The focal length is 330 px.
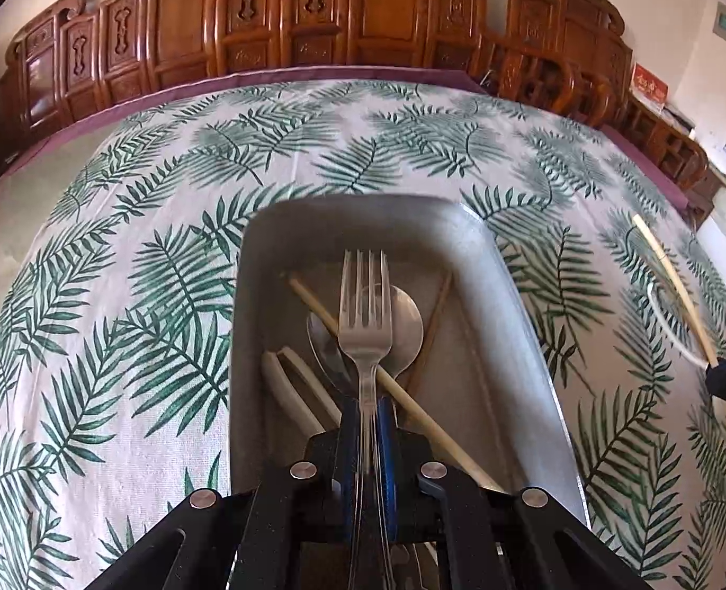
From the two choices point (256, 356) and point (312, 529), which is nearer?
point (312, 529)

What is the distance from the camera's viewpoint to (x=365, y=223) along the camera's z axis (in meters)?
0.176

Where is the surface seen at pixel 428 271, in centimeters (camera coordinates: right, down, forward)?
(4.1, -1.5, 20.4)

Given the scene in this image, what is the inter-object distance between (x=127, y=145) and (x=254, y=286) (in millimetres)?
368

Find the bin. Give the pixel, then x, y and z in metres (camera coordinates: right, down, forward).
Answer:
(521,337), at (0.069, 0.017, 0.128)

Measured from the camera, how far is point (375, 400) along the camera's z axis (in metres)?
0.129

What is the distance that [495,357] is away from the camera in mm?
156

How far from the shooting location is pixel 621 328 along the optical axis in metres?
0.198

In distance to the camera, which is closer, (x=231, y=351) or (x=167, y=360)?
(x=231, y=351)

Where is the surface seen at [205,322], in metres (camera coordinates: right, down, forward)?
(-0.092, 0.014, 0.175)

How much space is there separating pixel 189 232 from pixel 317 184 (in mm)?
110

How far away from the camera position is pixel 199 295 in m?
0.186

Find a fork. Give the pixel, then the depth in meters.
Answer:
(366,337), 0.146 meters

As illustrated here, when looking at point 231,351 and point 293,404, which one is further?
point 293,404

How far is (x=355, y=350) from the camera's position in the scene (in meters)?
0.144

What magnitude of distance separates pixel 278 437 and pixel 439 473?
9.1 centimetres

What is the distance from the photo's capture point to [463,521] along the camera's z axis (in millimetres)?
57

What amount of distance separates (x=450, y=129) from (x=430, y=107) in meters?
0.072

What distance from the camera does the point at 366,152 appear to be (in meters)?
0.298
